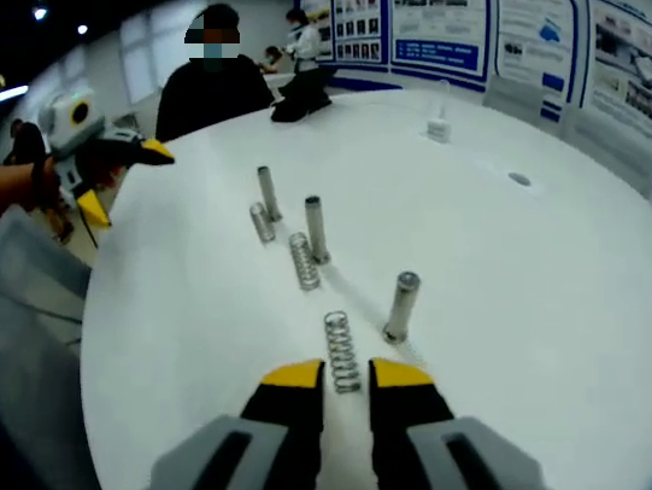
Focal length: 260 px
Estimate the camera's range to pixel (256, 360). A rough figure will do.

15 cm.

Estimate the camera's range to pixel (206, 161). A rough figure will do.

41 cm.

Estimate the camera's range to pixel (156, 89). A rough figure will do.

292 cm.

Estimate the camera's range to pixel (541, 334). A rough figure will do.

13 cm.

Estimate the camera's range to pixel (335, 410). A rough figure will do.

12 cm.

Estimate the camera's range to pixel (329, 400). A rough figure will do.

13 cm.

